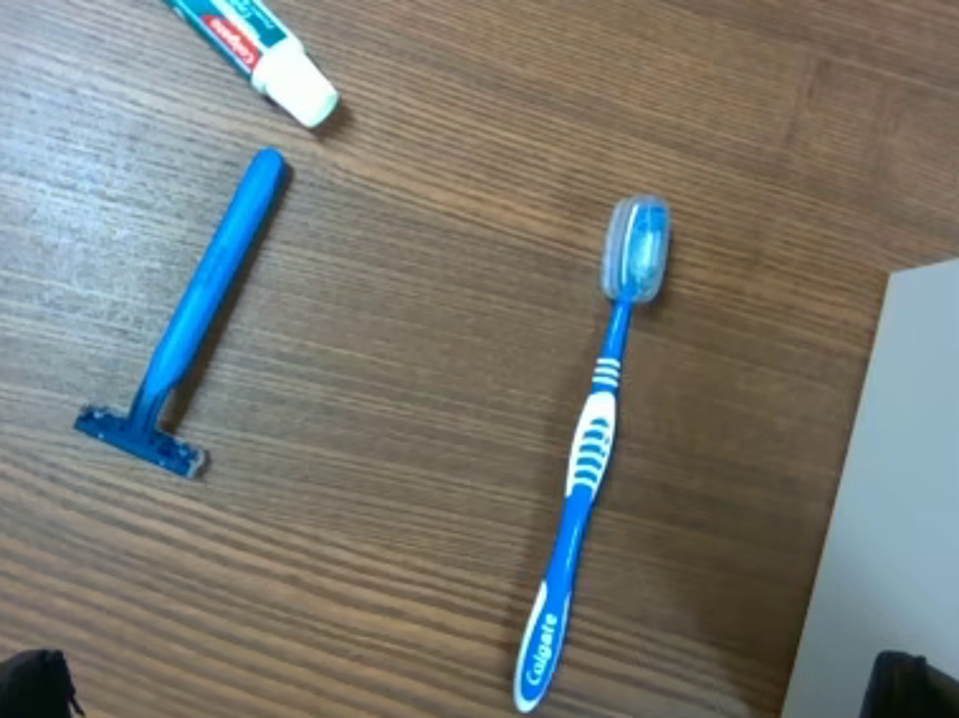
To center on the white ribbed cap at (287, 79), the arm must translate left.
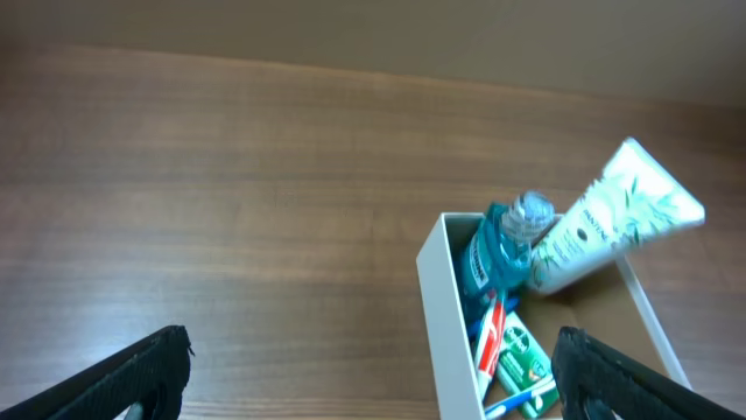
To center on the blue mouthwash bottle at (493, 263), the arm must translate right.
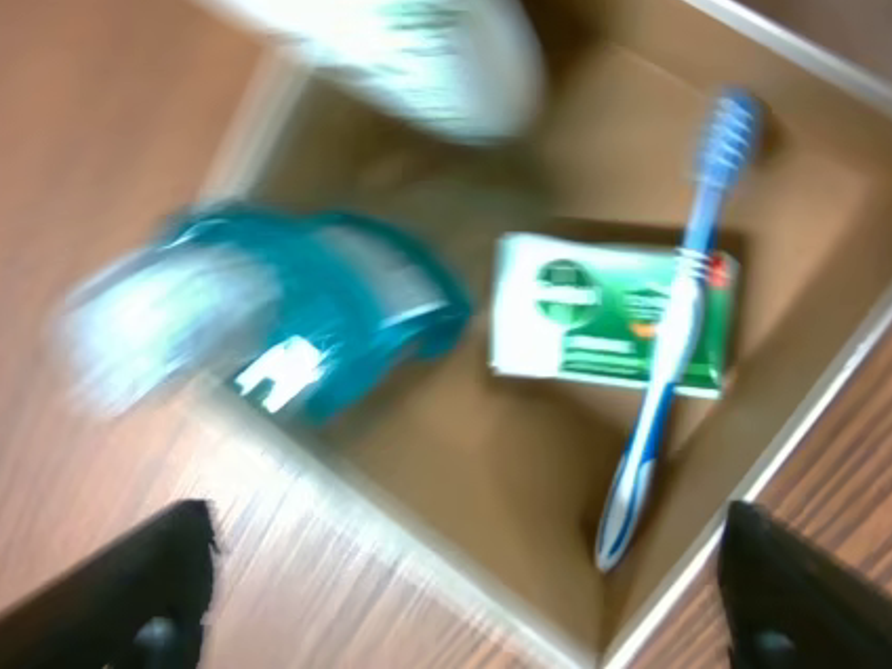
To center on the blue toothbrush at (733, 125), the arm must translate right.
